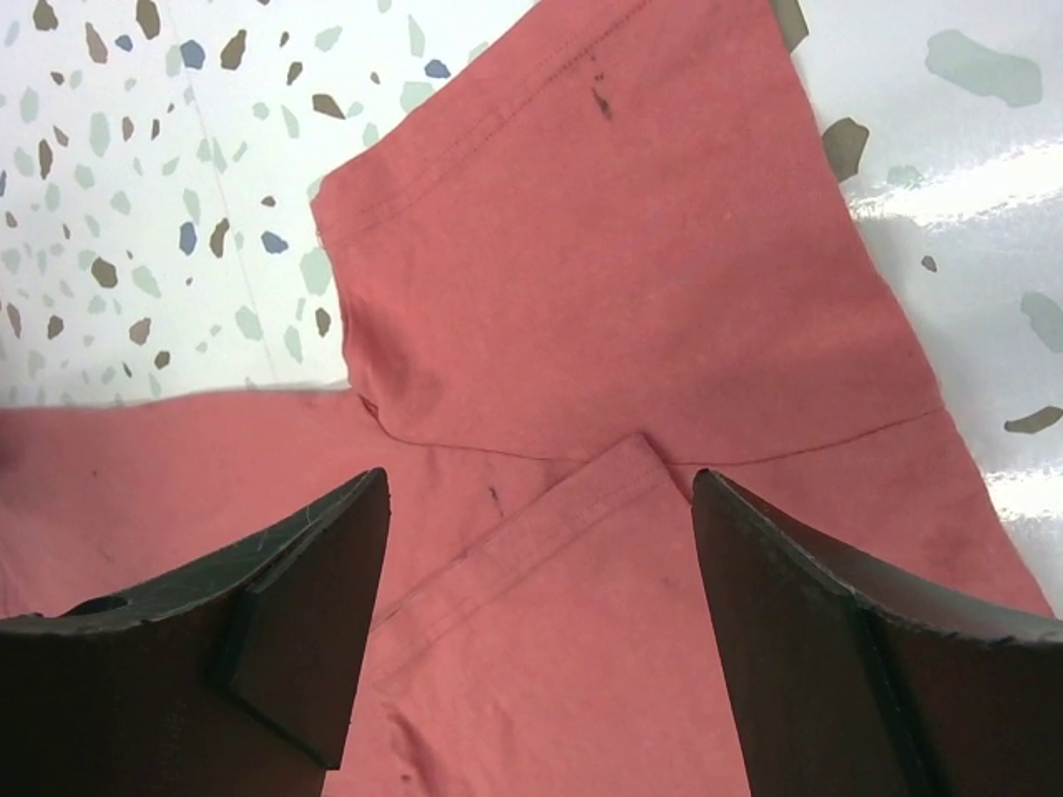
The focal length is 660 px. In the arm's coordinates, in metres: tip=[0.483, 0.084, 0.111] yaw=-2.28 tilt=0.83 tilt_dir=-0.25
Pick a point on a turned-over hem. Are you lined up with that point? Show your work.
Turned-over hem: pixel (565, 517)
Going straight down, the gripper lands at: (656, 422)
Error right in the picture ≈ -0.036 m
Error up in the picture ≈ -0.041 m
Picture right, in the arm's axes = (cos(yaw), sin(yaw)) = (cos(-2.28), sin(-2.28)) = (-0.651, -0.759)
Picture up, in the arm's axes = (-sin(yaw), cos(yaw)) = (0.759, -0.651)
Move = error right × picture right + error up × picture up = -0.036 × (-0.651, -0.759) + (-0.041) × (0.759, -0.651) = (-0.008, 0.054) m
Goal = tip + move = (0.483, 0.084) + (-0.008, 0.054) = (0.475, 0.138) m
Length of the move = √((-0.008)² + 0.054²) = 0.055 m
Lined up (within 0.02 m)? 0.055 ≥ 0.02, so no
